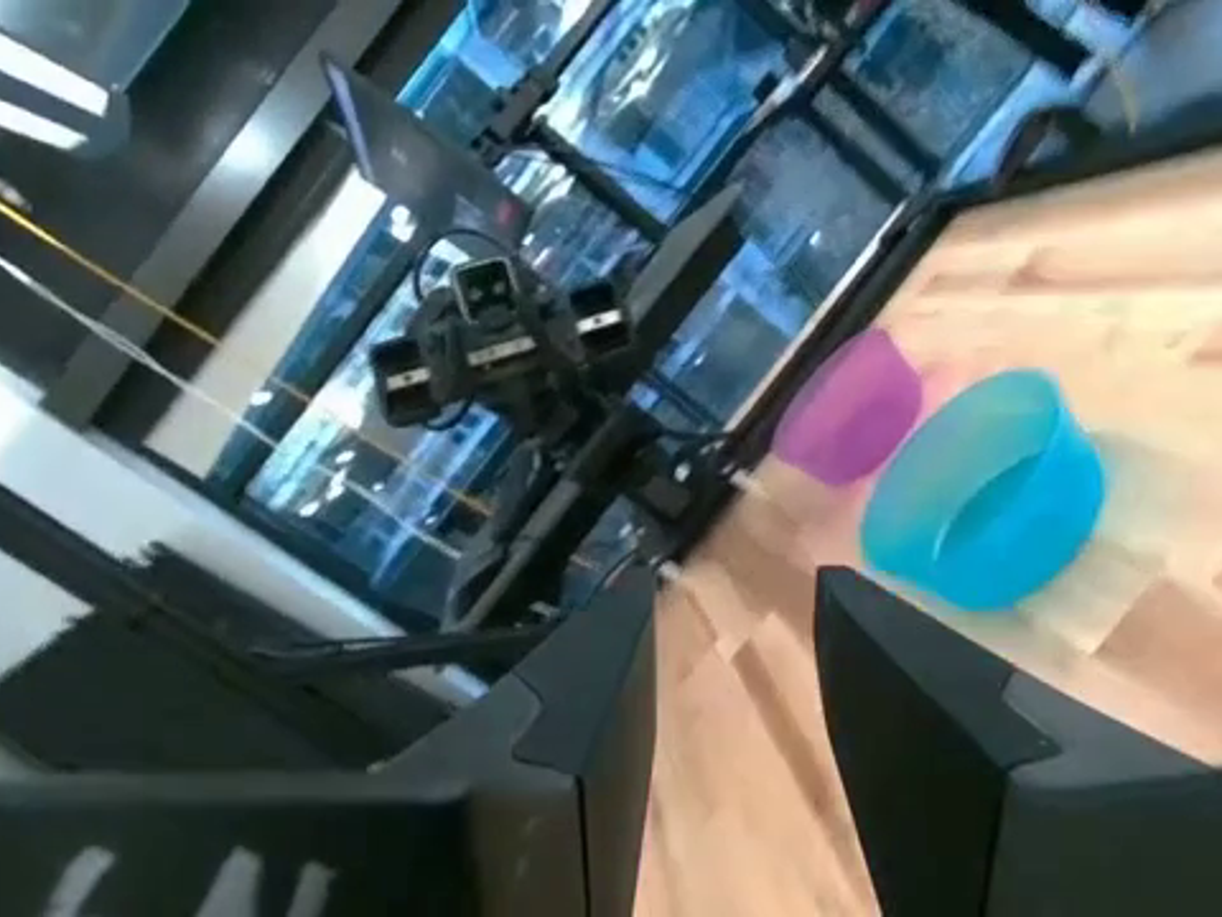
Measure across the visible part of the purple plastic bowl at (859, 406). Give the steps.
Physical size ≈ 10.2 cm
Opposite edges: (800, 467), (905, 362)
Size in pixels = sqrt((905 - 800)^2 + (467 - 362)^2) = 148 px
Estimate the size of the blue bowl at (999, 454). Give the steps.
Physical size ≈ 11.3 cm
Opposite edges: (907, 581), (1071, 418)
Size in pixels = sqrt((1071 - 907)^2 + (581 - 418)^2) = 231 px
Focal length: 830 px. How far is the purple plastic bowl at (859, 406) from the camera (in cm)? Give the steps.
Depth = focal length * physical size / size in pixels = 830 * 10.2 / 148 = 57.2 cm
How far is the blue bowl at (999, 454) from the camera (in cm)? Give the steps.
Depth = focal length * physical size / size in pixels = 830 * 11.3 / 231 = 40.6 cm
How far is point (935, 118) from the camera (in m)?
3.464
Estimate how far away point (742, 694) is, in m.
0.521
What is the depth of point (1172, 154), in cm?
49.4
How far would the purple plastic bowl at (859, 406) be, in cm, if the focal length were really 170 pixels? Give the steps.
Depth = focal length * physical size / size in pixels = 170 * 10.2 / 148 = 11.7 cm
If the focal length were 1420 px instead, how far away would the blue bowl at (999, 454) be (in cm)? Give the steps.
Depth = focal length * physical size / size in pixels = 1420 * 11.3 / 231 = 69.5 cm
